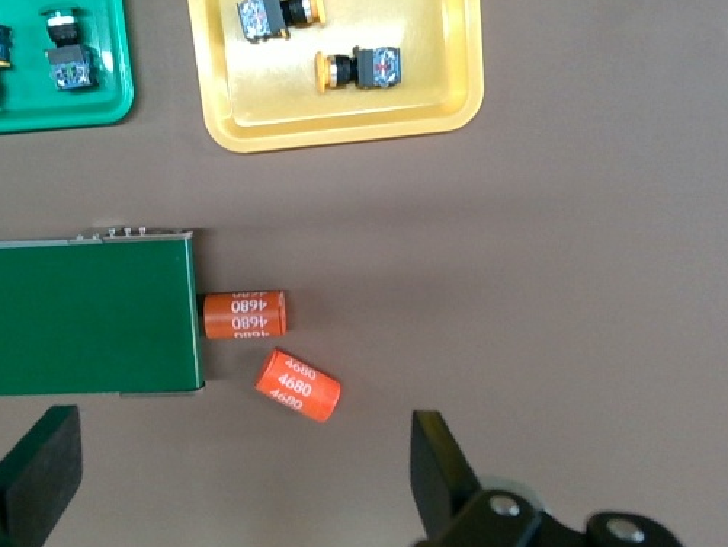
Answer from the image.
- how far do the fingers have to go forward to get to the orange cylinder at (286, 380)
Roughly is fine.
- 39 centimeters
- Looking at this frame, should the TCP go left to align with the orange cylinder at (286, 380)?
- No
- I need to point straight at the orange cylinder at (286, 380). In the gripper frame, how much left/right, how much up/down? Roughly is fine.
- 1 centimeter right, 15 centimeters down
